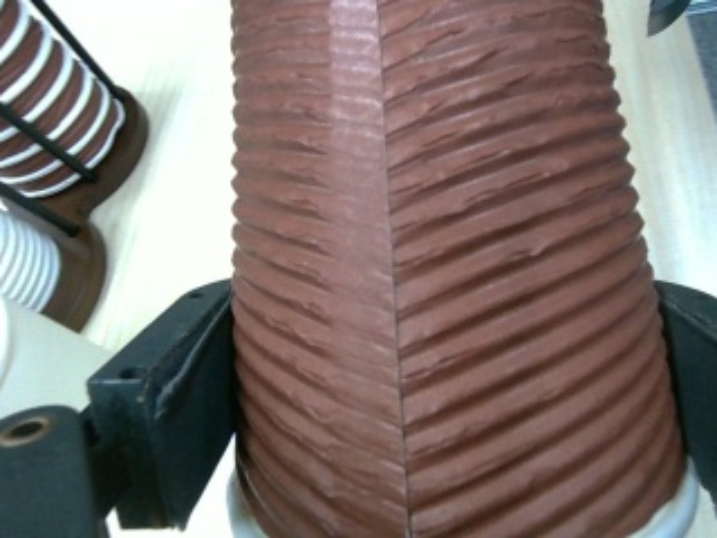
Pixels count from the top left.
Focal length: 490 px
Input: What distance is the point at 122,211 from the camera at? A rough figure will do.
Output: 31 cm
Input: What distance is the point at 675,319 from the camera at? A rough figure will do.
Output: 7 cm
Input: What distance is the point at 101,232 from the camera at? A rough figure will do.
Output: 31 cm
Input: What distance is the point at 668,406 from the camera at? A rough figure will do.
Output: 7 cm
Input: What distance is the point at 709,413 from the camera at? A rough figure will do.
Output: 7 cm
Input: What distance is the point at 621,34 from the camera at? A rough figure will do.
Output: 26 cm
